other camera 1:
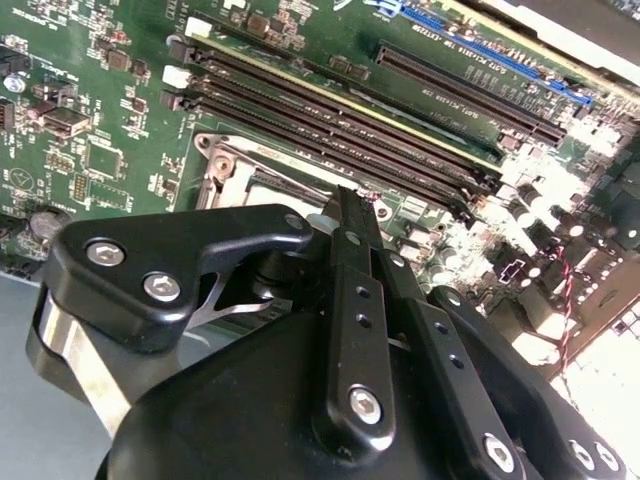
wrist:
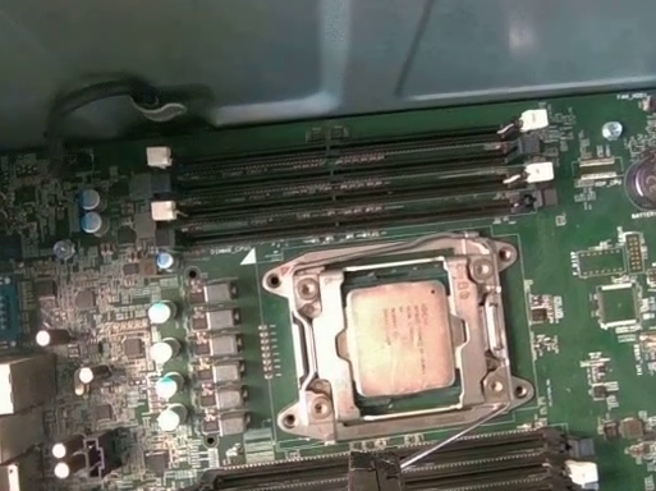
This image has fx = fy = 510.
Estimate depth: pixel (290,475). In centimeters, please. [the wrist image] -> 19.2 centimetres.
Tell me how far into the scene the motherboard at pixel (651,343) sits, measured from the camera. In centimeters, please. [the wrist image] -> 19.7 centimetres.
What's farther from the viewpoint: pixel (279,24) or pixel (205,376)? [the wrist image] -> Pixel (205,376).
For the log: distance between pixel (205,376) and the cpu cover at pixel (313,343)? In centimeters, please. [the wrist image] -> 4.5 centimetres.
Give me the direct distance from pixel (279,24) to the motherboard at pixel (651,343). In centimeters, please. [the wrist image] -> 18.4 centimetres.
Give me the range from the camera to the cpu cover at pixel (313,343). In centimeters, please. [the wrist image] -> 19.5 centimetres.
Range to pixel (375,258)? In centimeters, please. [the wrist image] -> 20.2 centimetres.
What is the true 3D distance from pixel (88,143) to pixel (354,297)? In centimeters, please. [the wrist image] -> 12.4 centimetres.
